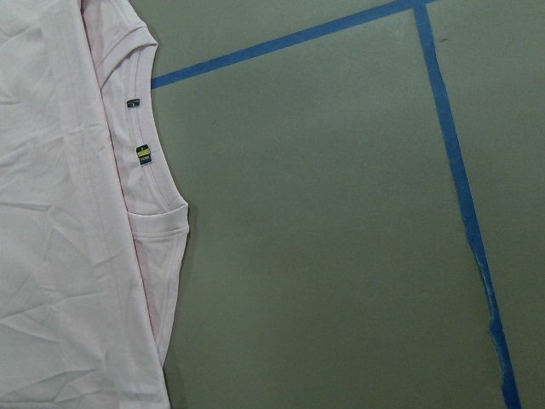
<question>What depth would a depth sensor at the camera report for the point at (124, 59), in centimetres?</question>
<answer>Around 37.2 centimetres.</answer>
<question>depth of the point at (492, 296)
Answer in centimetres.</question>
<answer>Around 28.1 centimetres.</answer>
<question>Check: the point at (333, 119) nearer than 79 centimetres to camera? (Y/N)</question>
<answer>Y.</answer>
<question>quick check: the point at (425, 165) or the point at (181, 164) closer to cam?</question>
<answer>The point at (425, 165).</answer>
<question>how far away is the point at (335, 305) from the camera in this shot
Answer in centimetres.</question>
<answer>Around 30.8 centimetres.</answer>
